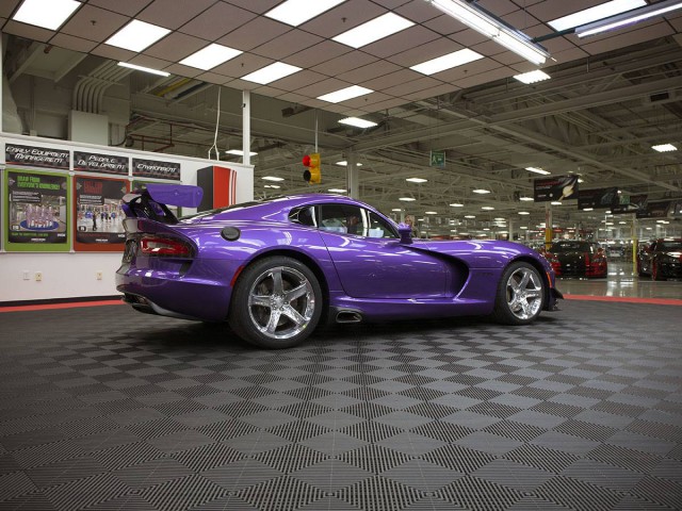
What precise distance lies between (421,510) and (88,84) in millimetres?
10804

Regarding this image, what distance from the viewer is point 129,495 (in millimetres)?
1301

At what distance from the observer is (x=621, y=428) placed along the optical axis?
1.80 m

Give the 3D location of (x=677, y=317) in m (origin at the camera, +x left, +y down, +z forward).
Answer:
(-3.52, 0.65, 4.97)

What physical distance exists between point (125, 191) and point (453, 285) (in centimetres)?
600

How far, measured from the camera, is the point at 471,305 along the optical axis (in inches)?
161

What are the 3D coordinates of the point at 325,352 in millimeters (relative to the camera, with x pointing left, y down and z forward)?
(104, 656, 3189)

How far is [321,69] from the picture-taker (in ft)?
27.0

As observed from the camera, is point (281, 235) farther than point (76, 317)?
No

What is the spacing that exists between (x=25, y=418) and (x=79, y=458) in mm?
543

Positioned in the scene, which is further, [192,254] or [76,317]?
[76,317]

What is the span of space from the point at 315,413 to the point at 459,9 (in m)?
4.92

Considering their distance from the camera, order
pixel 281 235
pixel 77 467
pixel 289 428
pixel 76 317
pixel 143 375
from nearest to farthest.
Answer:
pixel 77 467 < pixel 289 428 < pixel 143 375 < pixel 281 235 < pixel 76 317

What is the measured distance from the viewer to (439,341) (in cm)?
361

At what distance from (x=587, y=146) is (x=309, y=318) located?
15.1m

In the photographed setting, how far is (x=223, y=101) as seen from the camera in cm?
1214

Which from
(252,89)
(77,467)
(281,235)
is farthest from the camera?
(252,89)

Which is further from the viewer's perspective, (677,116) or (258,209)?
(677,116)

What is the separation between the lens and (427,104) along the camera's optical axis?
11305 mm

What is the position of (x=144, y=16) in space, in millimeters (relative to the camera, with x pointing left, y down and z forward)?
(2601, -3165, 6270)

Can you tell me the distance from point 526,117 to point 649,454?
11576 millimetres

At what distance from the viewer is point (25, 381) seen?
2.43m

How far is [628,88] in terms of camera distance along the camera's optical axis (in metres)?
10.2
